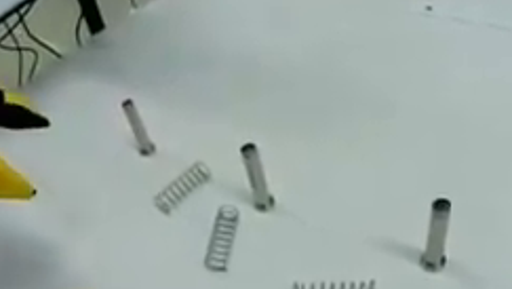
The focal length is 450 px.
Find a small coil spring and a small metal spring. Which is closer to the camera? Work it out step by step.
Small coil spring: pixel (197, 174), depth ≈ 38.6 cm
Small metal spring: pixel (226, 222), depth ≈ 33.4 cm
Compare the depths: 33.4 < 38.6
Closer: small metal spring
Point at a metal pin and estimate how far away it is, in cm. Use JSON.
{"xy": [441, 212], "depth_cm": 23.8}
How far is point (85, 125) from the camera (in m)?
0.481
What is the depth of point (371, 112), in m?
0.415
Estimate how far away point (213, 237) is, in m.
0.324
